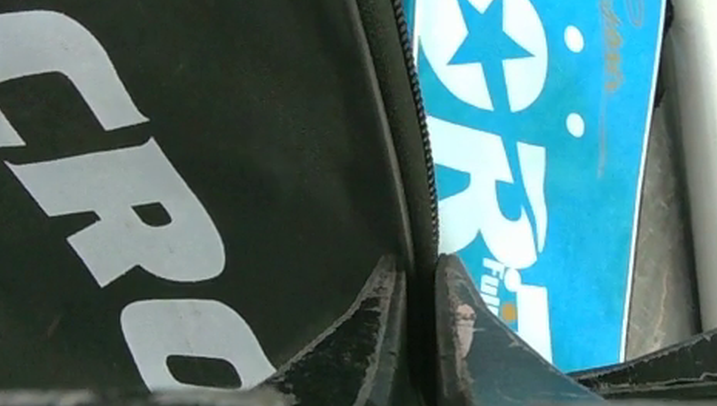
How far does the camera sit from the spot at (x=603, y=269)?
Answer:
0.419 meters
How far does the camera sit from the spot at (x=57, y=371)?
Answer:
0.236 meters
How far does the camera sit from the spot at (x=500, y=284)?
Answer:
0.373 meters
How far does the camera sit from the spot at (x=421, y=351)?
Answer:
0.126 meters
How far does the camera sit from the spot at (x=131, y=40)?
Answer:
0.146 meters
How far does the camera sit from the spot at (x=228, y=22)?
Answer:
0.132 meters
